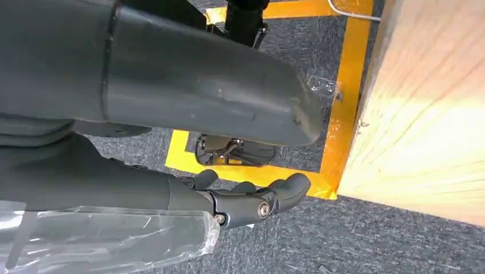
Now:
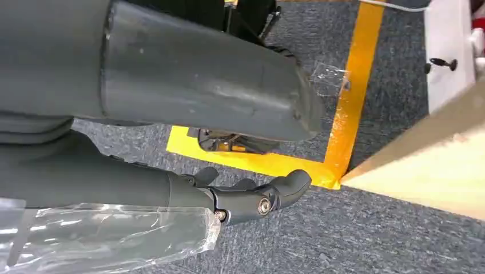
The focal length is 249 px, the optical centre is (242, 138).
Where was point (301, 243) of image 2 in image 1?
[300, 256]
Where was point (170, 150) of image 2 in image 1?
[169, 165]
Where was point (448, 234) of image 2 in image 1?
[449, 242]
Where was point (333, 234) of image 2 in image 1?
[332, 245]
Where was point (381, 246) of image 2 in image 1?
[381, 256]
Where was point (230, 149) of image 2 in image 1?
[227, 162]
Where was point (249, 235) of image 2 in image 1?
[248, 249]
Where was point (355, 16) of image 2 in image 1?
[343, 30]
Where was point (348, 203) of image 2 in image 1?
[345, 213]
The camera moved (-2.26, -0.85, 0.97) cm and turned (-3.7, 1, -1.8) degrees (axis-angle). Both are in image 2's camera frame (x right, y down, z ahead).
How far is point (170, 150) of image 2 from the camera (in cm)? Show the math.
Same point in image 1: (169, 165)
Lens distortion: small
Corrected for the turn = (169, 165) rotated by (3.7, -1, 1.8) degrees = (164, 147)
Parallax in x = 164 - 170 = -6 px, too small to triangulate
Depth by eye ≈ 75.6 cm
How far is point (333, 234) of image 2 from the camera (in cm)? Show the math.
Same point in image 1: (332, 245)
Lens distortion: small
Corrected for the turn = (332, 245) rotated by (3.7, -1, 1.8) degrees = (322, 228)
Parallax in x = 322 - 333 = -11 px
Pixels from centre = 322 - 242 = 80 px
Depth = (focal length * move right - pixels from centre * move ahead) / parallax = (249 * (-2.26) - 80 * 0.97) / (-11) = (-562.74 - 77.6) / (-11) = -640.34 / (-11) = 58.2 cm
